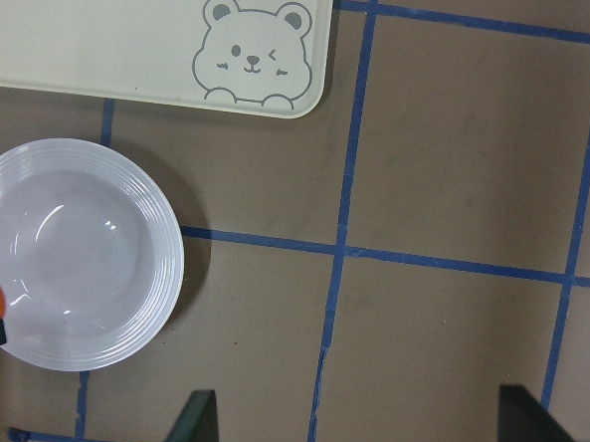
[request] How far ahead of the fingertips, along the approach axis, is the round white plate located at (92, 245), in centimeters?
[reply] Around 30.5 centimeters to go.
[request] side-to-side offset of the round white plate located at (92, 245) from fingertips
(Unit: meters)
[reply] About 0.242 meters to the left.
